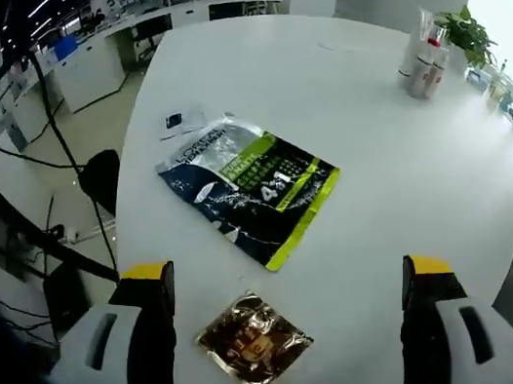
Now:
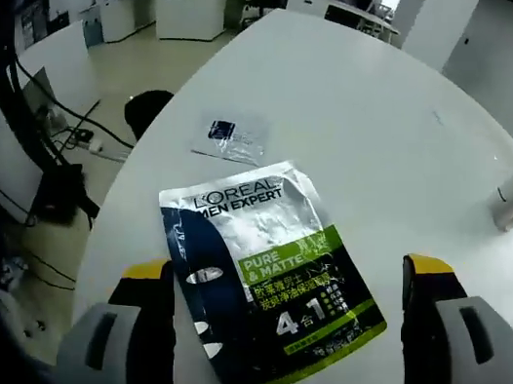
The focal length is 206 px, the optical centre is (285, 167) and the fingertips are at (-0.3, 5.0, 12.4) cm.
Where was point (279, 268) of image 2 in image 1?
[245, 165]
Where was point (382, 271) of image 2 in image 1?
[317, 139]
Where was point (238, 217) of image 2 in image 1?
[207, 153]
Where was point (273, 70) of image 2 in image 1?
[189, 73]
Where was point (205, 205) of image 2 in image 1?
[184, 158]
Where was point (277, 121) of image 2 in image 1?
[206, 100]
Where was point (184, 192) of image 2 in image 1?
[169, 160]
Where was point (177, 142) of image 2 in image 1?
[149, 141]
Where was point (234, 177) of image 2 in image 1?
[194, 138]
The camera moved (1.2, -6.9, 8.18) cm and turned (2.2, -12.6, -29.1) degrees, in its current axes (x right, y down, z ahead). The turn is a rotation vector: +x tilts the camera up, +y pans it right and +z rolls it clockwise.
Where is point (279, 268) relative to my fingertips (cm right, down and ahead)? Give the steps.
Match in image 1: (245, 165)
Lens distortion: too large to triangulate
Estimated depth ~ 12.5 cm
Right of the camera ~ -0.4 cm
Down from the camera ~ 6.6 cm
From the fingertips = (right, down, depth) - fingertips = (-0.4, 6.6, 12.5) - (-0.3, 5.0, 12.4) = (-0.1, 1.6, 0.1) cm
Would closing now pinch that exact spot? maybe
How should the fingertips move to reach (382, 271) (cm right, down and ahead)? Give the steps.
Match in image 1: (317, 139)
Lens distortion: too large to triangulate
Estimated depth ~ 13.7 cm
Right of the camera ~ 7.8 cm
Down from the camera ~ 8.3 cm
From the fingertips = (right, down, depth) - fingertips = (7.8, 8.3, 13.7) - (-0.3, 5.0, 12.4) = (8.1, 3.3, 1.3) cm
Would closing now pinch that exact spot? no
